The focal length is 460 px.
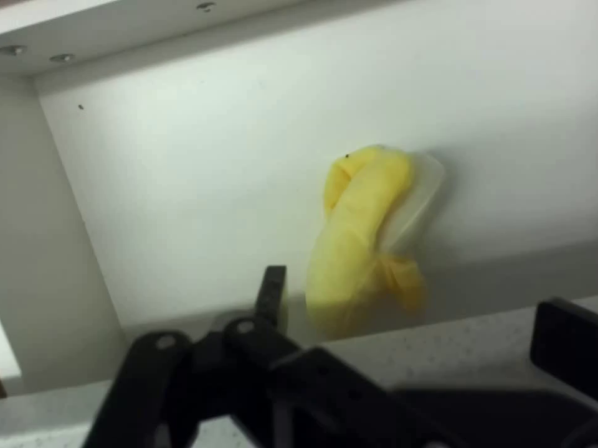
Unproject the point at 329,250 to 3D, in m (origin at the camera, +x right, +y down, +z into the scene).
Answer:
(0.016, 0.014, 0.234)

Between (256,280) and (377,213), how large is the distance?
119 millimetres

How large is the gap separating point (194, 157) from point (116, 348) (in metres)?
0.147

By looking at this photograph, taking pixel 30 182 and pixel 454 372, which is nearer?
pixel 454 372

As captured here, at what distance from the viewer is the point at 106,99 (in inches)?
11.56

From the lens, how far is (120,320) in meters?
0.335

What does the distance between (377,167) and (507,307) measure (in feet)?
0.490

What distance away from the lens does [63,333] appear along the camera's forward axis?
0.933 feet

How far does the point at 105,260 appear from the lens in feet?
1.061

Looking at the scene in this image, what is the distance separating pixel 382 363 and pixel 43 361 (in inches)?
8.22

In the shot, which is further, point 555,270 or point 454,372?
point 555,270

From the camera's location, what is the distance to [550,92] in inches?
10.42

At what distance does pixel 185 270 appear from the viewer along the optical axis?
0.319 meters

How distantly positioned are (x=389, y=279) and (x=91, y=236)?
0.207 m

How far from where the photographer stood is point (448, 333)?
157 mm

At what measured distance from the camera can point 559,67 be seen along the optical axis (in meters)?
0.261

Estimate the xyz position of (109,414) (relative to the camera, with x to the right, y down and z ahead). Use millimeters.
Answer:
(-36, 36, 88)

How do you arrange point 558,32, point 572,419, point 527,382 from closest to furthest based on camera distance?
point 572,419 → point 527,382 → point 558,32

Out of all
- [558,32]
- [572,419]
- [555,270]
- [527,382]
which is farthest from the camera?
[555,270]

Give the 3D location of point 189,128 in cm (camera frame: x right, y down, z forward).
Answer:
(-6.9, -6.1, 29.3)

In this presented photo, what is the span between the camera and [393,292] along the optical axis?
25.0 centimetres

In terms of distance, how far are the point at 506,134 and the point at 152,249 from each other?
9.51 inches

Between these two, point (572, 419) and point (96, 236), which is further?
point (96, 236)
